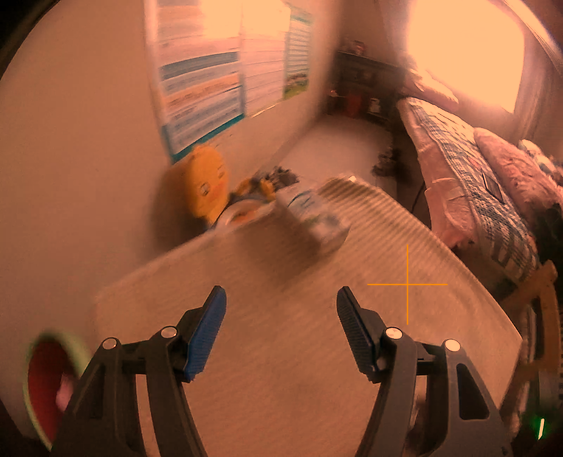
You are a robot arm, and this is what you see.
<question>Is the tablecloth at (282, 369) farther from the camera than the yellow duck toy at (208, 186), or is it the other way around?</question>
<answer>The yellow duck toy.</answer>
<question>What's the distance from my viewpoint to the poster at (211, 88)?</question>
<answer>530 mm.</answer>
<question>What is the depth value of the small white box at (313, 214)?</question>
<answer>285 mm.</answer>
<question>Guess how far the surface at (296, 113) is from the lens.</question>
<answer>1224 mm.</answer>
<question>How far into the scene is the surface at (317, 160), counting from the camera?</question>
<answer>1312 mm.</answer>
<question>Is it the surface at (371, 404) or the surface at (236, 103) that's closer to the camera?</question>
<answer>The surface at (371, 404).</answer>
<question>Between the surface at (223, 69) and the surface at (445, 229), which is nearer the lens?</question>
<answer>The surface at (445, 229).</answer>
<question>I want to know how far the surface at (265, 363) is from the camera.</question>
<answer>198 mm.</answer>
